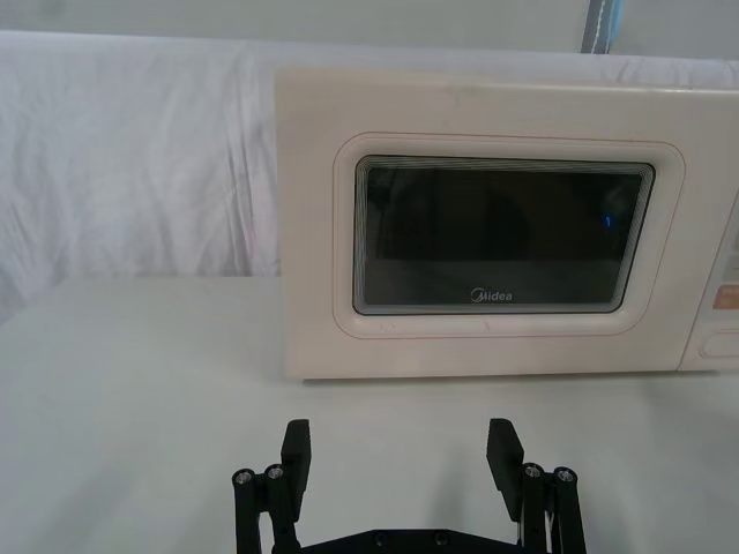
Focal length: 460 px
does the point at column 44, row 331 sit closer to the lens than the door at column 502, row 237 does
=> no
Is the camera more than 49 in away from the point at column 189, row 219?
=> no
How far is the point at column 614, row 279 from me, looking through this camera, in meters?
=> 0.380 m
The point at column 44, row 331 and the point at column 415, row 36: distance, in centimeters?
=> 74.4 cm
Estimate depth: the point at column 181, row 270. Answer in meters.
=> 0.685 m
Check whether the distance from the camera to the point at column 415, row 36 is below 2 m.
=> yes
